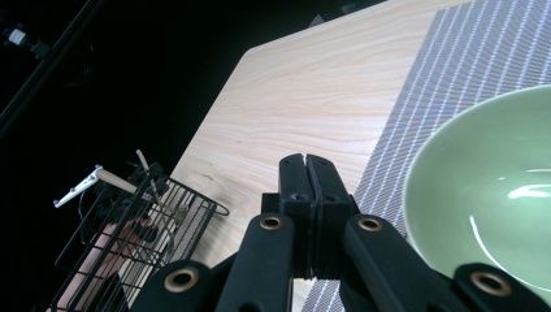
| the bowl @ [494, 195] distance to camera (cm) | 18.1 |
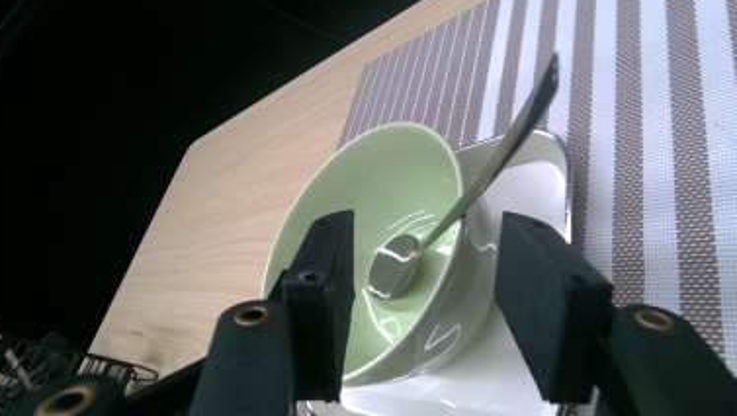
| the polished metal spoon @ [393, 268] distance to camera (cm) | 22.8 |
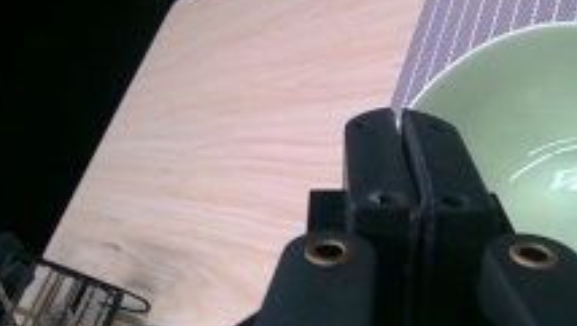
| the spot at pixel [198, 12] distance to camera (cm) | 72.4 |
